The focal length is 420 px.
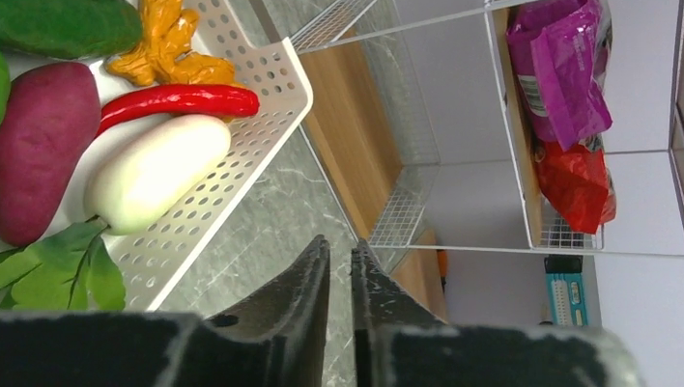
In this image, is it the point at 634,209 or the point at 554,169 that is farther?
the point at 634,209

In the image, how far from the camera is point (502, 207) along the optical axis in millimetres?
786

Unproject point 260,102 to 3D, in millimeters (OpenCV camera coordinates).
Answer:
(-78, -88, 407)

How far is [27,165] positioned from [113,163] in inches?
2.03

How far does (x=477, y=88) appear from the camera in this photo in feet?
2.364

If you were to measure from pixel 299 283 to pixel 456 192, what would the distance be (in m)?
0.760

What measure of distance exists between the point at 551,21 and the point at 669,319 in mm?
692

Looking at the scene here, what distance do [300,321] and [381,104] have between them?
624 millimetres

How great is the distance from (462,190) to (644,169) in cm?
30.3

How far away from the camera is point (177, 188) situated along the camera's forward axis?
302 millimetres

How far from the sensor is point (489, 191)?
788mm

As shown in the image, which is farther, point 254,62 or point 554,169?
point 554,169

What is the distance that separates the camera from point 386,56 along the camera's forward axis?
71.6 cm

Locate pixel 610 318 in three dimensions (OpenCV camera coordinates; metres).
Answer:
(0.525, 0.246, 0.785)

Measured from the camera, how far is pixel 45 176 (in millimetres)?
246

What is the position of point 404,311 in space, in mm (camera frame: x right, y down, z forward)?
(12, 23, 82)

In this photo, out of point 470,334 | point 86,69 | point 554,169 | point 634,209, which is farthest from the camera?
point 634,209

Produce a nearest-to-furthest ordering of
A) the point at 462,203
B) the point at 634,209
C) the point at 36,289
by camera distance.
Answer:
the point at 36,289
the point at 634,209
the point at 462,203

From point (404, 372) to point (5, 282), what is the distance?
275 millimetres

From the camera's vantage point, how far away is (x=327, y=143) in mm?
547

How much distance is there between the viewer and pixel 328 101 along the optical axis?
0.551 m

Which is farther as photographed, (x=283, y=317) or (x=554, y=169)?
(x=554, y=169)

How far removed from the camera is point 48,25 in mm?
232
